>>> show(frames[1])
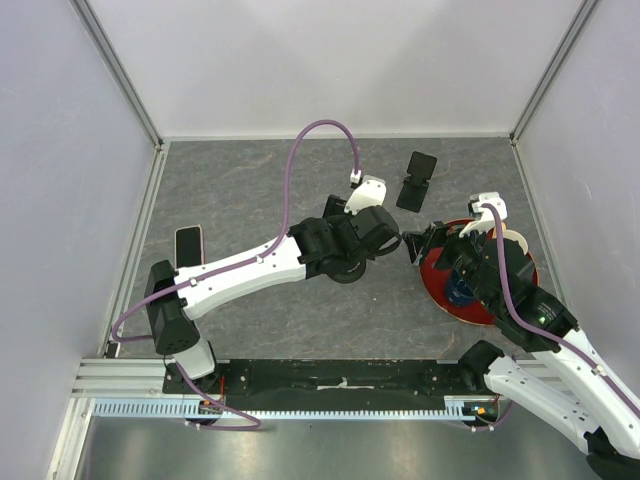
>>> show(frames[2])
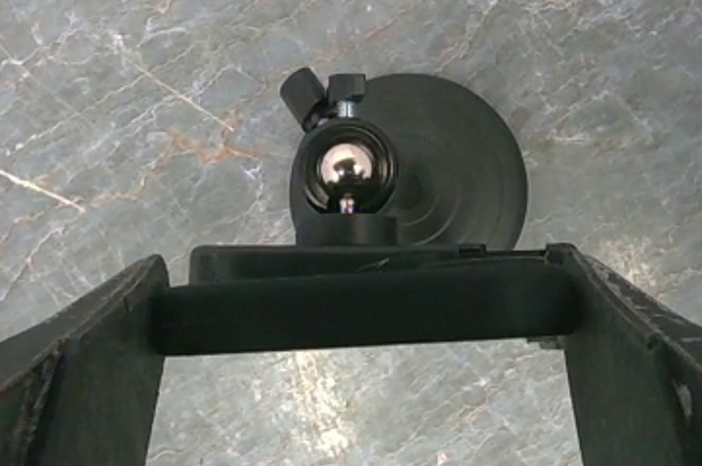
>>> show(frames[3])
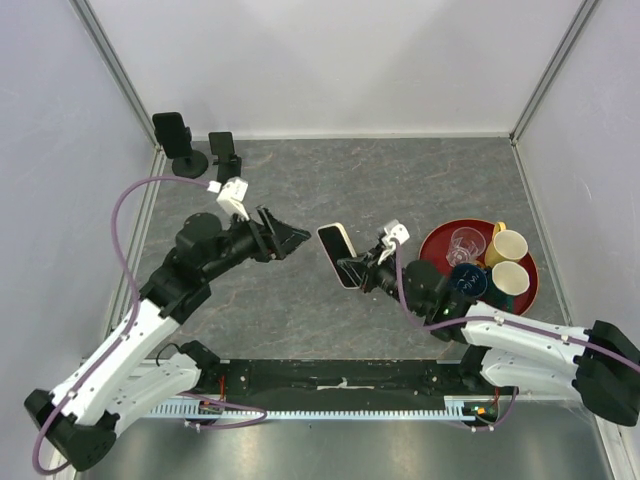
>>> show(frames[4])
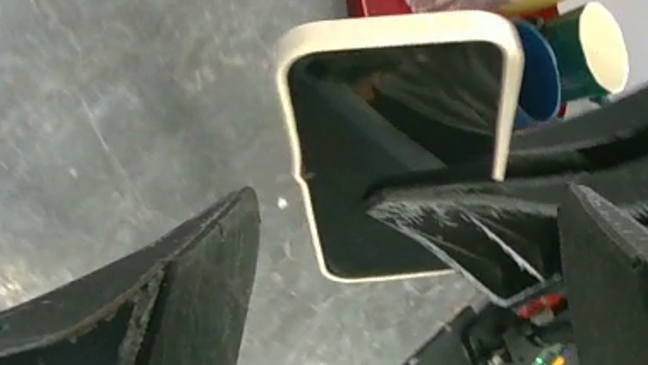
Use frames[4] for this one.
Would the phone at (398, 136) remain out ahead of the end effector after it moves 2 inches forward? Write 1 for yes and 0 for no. 1
